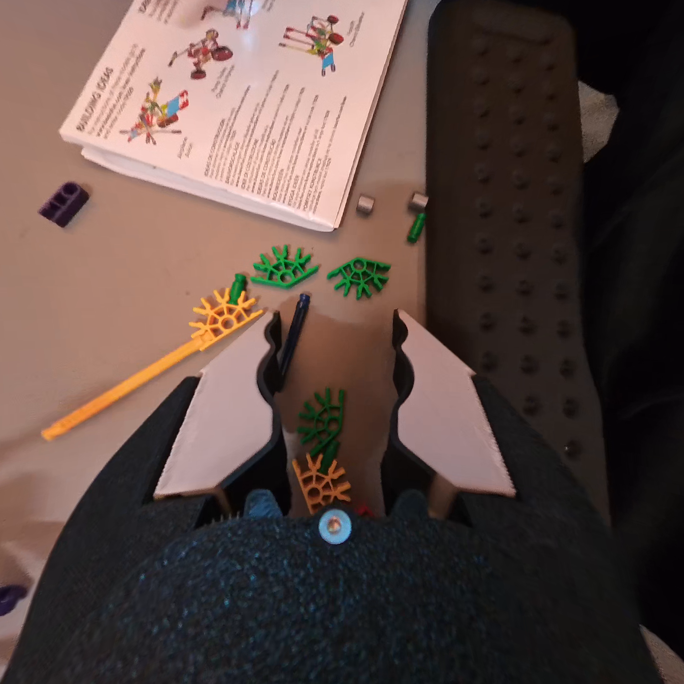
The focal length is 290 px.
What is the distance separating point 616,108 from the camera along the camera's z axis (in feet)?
0.728

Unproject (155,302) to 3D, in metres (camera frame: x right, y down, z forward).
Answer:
(-0.099, -0.021, 0.153)

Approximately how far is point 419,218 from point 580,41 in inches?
7.46

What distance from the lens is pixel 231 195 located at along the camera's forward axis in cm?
16.2

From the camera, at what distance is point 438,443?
0.070m

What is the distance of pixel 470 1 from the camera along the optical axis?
182 mm

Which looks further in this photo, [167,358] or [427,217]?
[427,217]

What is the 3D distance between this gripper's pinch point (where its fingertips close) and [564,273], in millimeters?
130

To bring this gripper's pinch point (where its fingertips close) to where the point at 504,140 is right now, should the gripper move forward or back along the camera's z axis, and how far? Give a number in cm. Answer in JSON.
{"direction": "forward", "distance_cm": 2.0}

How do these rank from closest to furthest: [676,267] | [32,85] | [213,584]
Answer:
[213,584], [676,267], [32,85]

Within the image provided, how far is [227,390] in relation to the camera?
0.085m

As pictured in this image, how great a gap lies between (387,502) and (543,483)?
0.358 feet

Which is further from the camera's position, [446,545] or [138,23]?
[138,23]

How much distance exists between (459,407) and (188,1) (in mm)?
260

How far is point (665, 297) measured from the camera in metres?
0.137

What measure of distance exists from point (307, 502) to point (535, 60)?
0.974 ft

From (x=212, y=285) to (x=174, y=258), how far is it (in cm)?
2.6

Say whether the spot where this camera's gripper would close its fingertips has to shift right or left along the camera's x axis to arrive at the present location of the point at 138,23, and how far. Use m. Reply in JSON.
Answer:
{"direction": "left", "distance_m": 0.113}

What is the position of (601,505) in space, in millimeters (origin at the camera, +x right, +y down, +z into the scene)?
(134, 85, 149)

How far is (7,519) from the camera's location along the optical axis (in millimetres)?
132

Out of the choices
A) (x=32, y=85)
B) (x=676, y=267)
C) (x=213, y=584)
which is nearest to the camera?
(x=213, y=584)

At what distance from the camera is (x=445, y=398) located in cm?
8.3

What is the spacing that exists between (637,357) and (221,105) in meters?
0.258

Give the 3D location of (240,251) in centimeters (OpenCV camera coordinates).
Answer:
(-5.7, -5.1, 16.2)

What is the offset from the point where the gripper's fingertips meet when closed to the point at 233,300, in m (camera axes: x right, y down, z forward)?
(-0.058, -0.007, 0.002)

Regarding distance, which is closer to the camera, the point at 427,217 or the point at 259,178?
the point at 259,178

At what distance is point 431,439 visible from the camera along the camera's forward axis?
2.79 inches
